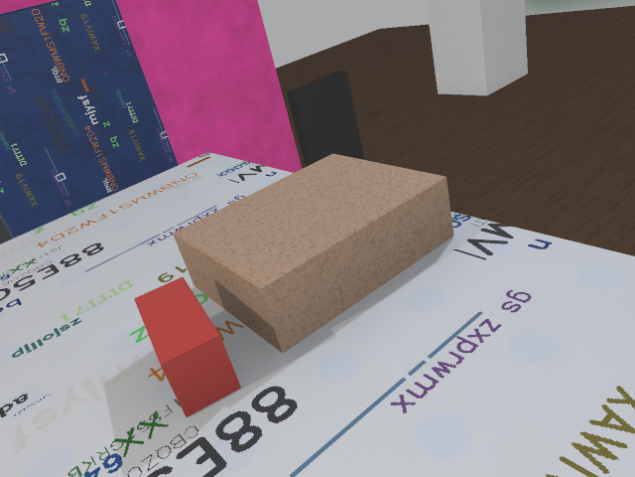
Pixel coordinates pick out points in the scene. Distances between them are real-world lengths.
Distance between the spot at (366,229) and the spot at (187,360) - 10.2 centimeters
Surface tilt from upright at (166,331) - 90 degrees
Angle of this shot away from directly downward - 63 degrees
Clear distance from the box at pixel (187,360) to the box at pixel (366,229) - 1.4 centimeters
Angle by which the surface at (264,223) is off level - 0 degrees
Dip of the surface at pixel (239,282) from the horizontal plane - 89 degrees
